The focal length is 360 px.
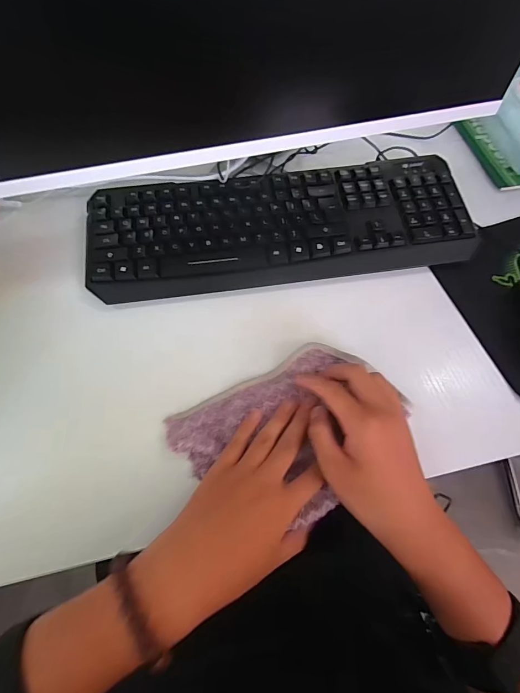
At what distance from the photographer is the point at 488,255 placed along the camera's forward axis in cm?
42.0

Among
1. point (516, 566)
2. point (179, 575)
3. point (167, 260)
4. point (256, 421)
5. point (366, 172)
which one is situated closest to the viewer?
point (179, 575)

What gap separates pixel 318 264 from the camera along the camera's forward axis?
1.293 ft

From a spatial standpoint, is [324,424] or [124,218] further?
[124,218]

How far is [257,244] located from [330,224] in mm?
87

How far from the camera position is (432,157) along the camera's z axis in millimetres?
454

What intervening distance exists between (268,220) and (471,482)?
1065mm

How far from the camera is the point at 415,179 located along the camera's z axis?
0.430m

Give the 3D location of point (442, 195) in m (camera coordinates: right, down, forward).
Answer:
(0.214, -0.177, 0.418)

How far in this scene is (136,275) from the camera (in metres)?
0.381

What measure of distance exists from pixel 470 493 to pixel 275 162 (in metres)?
1.089

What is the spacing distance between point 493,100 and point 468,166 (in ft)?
0.377

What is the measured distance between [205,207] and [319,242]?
0.137m

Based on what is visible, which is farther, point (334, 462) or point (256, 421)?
point (256, 421)

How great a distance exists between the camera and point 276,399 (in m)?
0.339

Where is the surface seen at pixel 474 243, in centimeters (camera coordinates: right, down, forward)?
(24.5, -11.7, 40.7)

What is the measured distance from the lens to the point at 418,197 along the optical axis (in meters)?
0.420

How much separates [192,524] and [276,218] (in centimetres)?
31.8

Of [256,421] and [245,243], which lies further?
[245,243]

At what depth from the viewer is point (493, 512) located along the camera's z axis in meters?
1.018

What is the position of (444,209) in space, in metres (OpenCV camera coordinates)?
(0.212, -0.159, 0.411)

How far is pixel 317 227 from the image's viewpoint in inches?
15.83

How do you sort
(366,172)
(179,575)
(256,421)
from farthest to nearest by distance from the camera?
1. (366,172)
2. (256,421)
3. (179,575)
